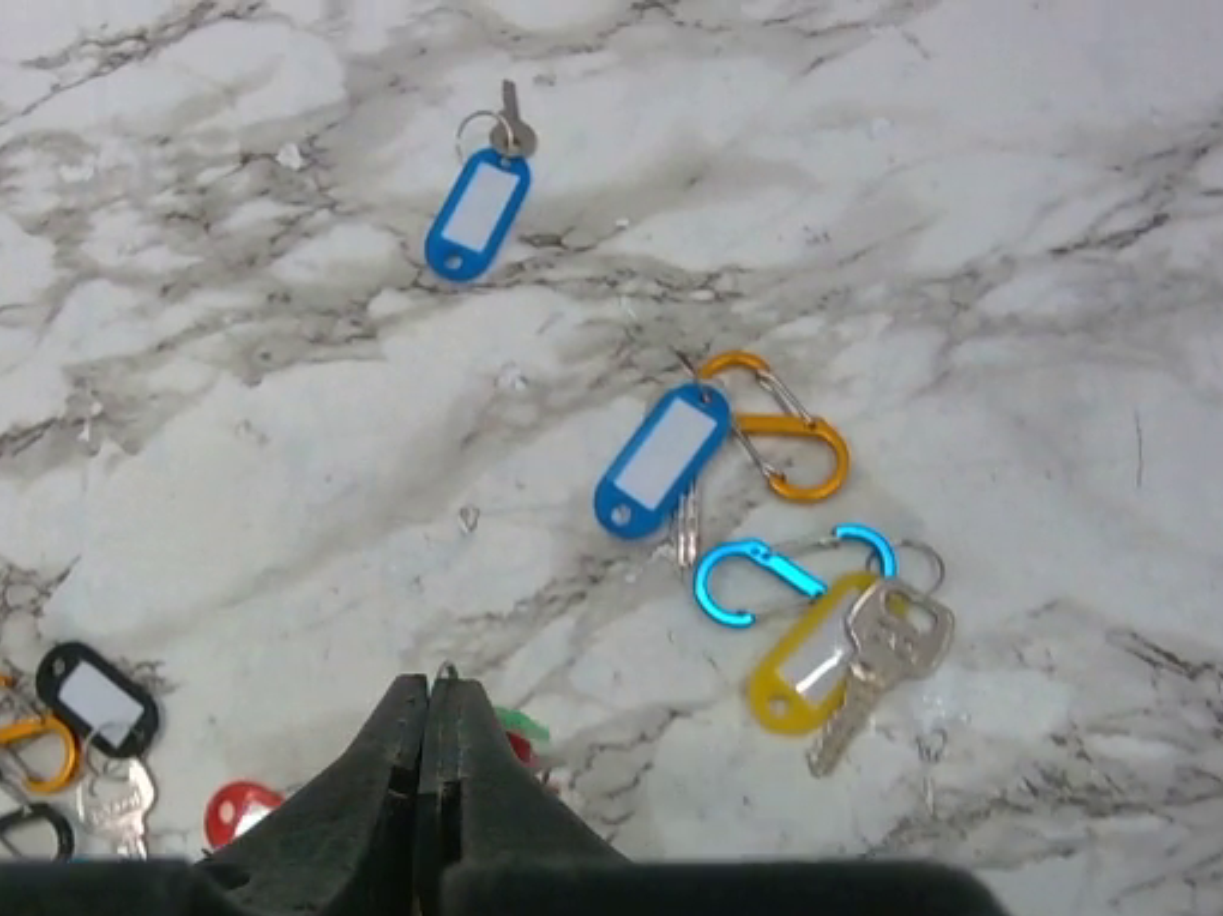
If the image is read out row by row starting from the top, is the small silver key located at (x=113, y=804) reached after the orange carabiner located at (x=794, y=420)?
Yes.
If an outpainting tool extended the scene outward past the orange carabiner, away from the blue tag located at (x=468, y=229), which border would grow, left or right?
Right.
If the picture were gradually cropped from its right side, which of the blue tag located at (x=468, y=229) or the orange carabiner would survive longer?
The blue tag.
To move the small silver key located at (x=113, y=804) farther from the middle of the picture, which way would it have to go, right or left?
Left.
